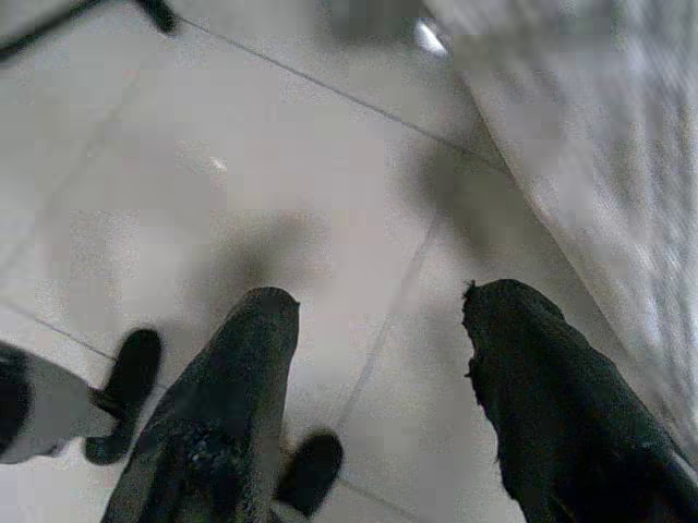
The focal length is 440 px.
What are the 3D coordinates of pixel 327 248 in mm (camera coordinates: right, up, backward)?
(-32, 17, -723)

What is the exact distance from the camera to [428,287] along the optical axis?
2.342ft

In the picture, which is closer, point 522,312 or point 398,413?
point 522,312

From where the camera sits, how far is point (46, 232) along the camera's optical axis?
0.716 metres

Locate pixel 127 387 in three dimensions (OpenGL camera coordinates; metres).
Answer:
(-0.314, -0.183, -0.630)

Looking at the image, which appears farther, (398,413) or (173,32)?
(173,32)

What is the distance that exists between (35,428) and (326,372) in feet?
1.221

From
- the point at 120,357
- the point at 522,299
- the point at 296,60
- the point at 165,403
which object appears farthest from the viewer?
the point at 296,60

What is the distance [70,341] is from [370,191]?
527 millimetres

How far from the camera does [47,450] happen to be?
432 millimetres

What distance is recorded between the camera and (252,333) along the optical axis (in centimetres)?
7.6

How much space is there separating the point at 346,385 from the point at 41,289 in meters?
0.496

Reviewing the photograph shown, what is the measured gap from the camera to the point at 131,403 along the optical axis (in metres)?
0.628

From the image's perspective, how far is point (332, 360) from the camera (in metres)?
0.677

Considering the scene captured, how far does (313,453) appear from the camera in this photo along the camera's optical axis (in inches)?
24.99

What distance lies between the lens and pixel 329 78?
825 mm

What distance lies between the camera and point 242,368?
0.068 m

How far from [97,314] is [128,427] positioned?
0.179 metres

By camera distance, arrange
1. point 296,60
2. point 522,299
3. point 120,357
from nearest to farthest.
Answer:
point 522,299
point 120,357
point 296,60

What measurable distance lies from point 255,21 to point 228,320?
0.914m

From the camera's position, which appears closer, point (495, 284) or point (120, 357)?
point (495, 284)

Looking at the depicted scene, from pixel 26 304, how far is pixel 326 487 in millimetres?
533

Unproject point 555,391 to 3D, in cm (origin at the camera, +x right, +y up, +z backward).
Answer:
(3.2, -2.0, -6.8)
